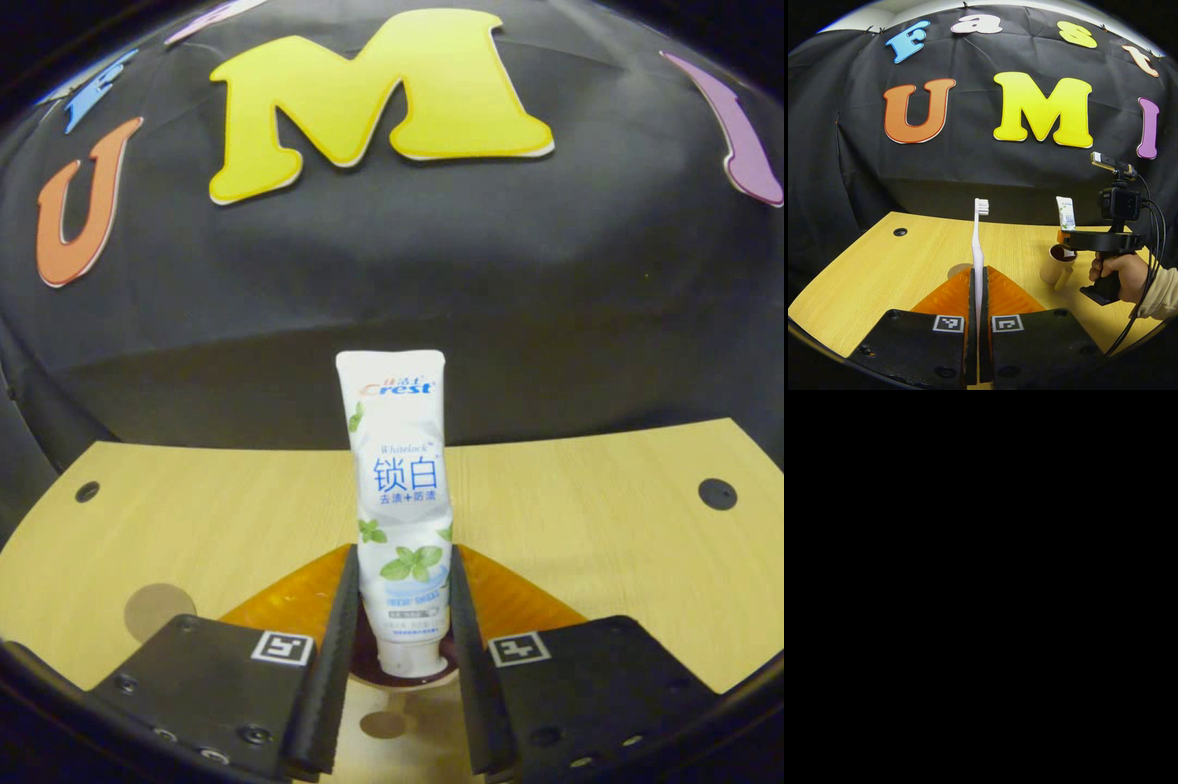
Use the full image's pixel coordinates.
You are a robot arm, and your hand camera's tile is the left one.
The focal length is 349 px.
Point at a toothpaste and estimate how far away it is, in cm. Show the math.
Pixel: (401, 490)
Edge pixels: (356, 516), (452, 511)
Apparent span = √((452 − 356)² + (516 − 511)²) = 96 px
Physical span ≈ 3.4 cm
Distance = focal length × physical span / apparent span = 349 × 3.4 / 96 = 12.4 cm
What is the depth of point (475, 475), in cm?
37.8
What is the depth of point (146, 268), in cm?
32.7
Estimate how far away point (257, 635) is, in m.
0.063
